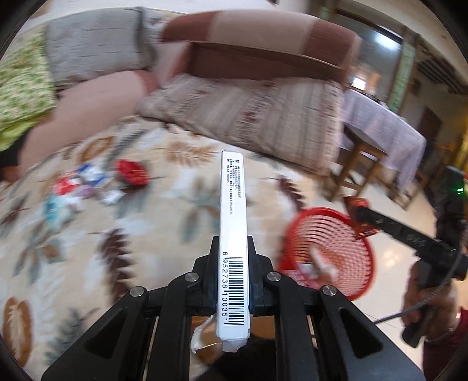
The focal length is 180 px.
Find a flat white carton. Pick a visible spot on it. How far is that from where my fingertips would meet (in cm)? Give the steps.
Where the fingertips would meet: at (232, 242), depth ≈ 13.1 cm
Flat white carton: at (232, 223), depth ≈ 8.9 cm
Forward = object depth - fingertip depth = 8.9 - 13.1 = -4.2 cm
Right of the fingertips ≈ 0.0 cm
Down from the fingertips ≈ -2.1 cm
Distance = √(forward² + right² + down²) = √((-4.2)² + 0.0² + (-2.1)²) = 4.7 cm
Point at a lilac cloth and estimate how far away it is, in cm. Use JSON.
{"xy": [380, 129], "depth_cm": 112.4}
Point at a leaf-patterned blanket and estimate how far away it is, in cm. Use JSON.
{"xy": [175, 181], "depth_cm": 36.1}
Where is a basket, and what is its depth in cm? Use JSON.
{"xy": [328, 252], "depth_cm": 35.1}
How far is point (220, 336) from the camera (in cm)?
6.0
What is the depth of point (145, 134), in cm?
48.9
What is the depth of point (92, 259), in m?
0.199
